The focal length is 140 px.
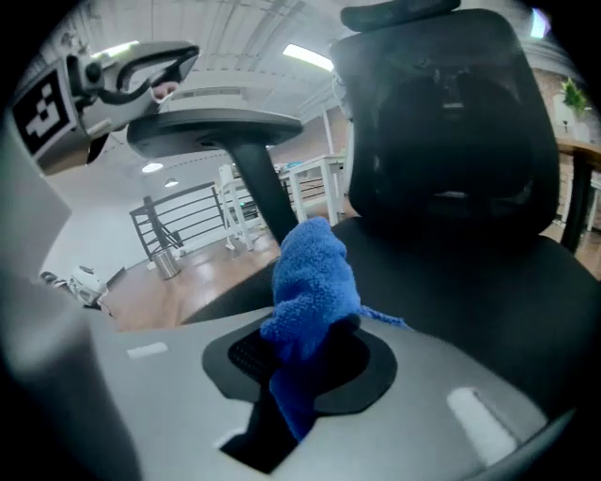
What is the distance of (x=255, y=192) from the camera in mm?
187

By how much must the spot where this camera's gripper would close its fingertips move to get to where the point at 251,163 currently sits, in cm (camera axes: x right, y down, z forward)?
(-6.2, -15.3, 6.7)

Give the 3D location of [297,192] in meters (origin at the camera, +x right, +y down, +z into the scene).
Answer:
(-0.058, -0.507, 1.534)

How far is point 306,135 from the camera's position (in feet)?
12.03

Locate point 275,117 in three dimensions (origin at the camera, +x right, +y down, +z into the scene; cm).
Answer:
(-3.7, -16.4, 15.9)

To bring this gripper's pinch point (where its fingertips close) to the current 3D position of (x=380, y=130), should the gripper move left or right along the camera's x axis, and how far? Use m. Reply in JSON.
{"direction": "right", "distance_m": 0.163}

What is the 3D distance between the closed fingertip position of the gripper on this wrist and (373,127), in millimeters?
337

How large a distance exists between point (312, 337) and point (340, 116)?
3.86 metres

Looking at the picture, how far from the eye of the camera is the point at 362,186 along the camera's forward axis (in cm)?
30.3

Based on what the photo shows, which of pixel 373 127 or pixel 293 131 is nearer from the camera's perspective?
pixel 293 131

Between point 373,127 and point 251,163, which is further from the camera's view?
point 373,127

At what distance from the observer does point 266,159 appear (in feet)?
0.60

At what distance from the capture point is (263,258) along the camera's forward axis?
4.020ft

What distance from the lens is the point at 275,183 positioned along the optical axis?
0.20 m

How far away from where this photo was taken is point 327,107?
2668 mm

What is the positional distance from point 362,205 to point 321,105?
3897mm

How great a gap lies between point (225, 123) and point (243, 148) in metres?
0.04

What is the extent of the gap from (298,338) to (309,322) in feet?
0.04

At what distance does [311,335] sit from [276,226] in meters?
0.17

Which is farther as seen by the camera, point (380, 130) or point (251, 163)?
point (380, 130)

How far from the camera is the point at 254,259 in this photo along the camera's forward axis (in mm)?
1249

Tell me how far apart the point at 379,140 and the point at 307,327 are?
33.2 cm

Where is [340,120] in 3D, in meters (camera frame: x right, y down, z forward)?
(0.864, -2.664, 2.635)

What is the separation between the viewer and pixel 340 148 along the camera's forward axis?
3.00 m
